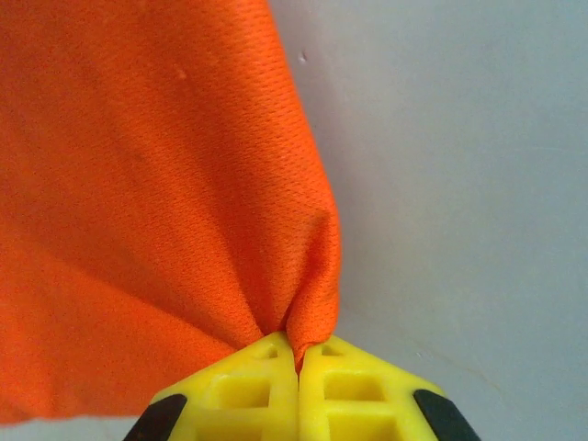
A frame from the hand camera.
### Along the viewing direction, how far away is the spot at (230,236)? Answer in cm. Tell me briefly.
Somewhere near 9.8 centimeters.

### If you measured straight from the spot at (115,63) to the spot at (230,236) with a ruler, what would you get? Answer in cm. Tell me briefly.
roughly 5.2 centimeters

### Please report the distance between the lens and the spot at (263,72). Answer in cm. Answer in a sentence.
Its depth is about 7.7 centimeters.

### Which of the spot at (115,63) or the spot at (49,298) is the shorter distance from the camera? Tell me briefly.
The spot at (115,63), by the look of it.

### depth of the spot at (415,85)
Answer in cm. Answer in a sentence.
Its depth is about 8.0 centimeters.

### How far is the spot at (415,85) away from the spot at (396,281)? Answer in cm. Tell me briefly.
About 5.1 centimeters.

